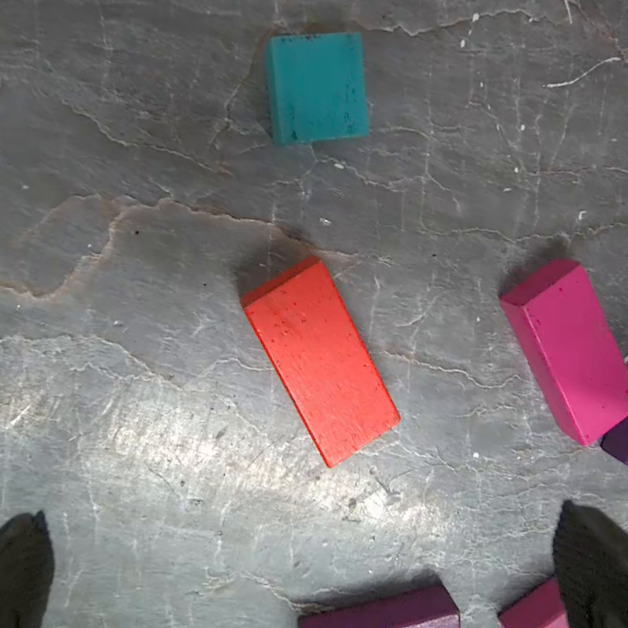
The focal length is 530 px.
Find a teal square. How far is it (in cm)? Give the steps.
Pixel: (317, 86)
Edge pixels: (268, 91), (365, 84)
Size in the image = √((365 - 268)² + (91 - 84)²) = 97 px
True size ≈ 3.1 cm
Depth = focal length · true size / size in the image = 530 · 3.1 / 97 = 16.9 cm
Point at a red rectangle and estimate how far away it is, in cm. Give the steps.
Pixel: (319, 361)
Edge pixels: (278, 276), (367, 444)
Size in the image = √((367 - 278)² + (444 - 276)²) = 190 px
True size ≈ 6.2 cm
Depth = focal length · true size / size in the image = 530 · 6.2 / 190 = 17.3 cm
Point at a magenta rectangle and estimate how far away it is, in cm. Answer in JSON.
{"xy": [570, 349], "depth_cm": 19.4}
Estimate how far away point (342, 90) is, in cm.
16.7
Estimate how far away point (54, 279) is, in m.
0.168
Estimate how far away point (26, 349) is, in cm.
16.9
